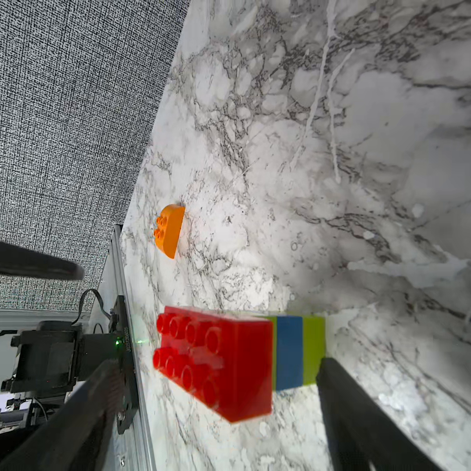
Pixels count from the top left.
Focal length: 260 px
(1) What's the approach-axis offset to the green brick at (313, 326) from the fingertips?
Solution: 4.3 centimetres
(2) Is the tool tip left of the green brick at (313, 326)?
Solution: yes
